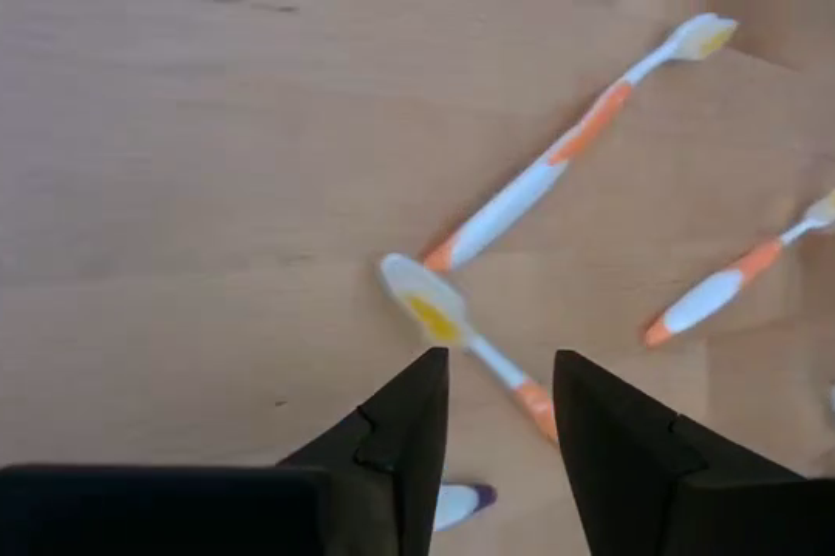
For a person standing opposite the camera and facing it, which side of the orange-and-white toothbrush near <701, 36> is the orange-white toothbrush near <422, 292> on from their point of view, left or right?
right
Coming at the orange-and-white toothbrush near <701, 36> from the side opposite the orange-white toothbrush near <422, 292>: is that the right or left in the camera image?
right
